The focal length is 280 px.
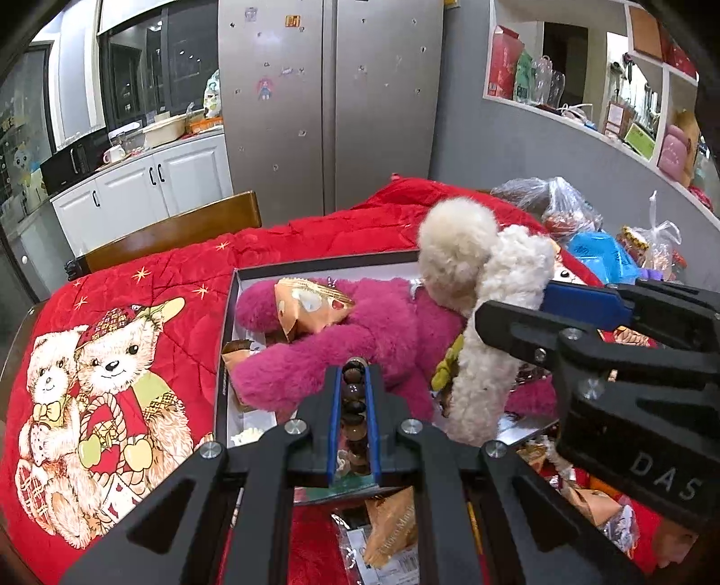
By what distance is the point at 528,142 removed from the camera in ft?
2.183

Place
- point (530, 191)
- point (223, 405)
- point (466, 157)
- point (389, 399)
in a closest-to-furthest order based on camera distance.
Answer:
point (389, 399)
point (223, 405)
point (530, 191)
point (466, 157)

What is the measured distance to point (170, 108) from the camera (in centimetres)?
116.2

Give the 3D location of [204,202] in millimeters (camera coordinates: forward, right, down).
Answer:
(1344, -847, -563)

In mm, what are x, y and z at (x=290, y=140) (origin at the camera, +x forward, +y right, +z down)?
(937, -246, -630)

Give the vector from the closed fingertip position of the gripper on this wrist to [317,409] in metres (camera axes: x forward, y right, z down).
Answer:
(-0.039, -0.012, 0.003)

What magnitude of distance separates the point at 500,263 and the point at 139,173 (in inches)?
67.21

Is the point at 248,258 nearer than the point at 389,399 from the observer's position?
No

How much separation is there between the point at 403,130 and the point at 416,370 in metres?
1.158

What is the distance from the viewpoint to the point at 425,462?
0.062 metres

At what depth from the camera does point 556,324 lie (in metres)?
0.071

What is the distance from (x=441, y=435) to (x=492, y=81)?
1157mm

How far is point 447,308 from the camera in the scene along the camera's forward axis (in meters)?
0.190

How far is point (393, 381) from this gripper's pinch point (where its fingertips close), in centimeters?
4.5

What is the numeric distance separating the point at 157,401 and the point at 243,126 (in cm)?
102.1

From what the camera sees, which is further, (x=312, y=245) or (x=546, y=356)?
(x=312, y=245)

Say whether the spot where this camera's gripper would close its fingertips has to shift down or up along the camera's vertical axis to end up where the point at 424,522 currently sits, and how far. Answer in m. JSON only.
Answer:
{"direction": "down", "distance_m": 0.017}

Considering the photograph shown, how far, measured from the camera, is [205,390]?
0.202m

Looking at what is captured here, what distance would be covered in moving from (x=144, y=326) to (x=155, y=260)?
132 mm

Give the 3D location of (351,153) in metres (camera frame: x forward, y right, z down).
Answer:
(1.041, -0.006, -0.618)

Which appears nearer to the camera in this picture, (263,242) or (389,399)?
(389,399)

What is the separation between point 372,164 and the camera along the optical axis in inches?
43.27

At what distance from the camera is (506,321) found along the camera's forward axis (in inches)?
3.62

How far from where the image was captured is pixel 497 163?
2.748 feet

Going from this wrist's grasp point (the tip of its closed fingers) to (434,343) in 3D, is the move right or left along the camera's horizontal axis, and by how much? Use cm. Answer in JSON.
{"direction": "right", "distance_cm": 5.5}

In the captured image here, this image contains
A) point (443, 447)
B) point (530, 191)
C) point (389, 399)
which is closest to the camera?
point (443, 447)
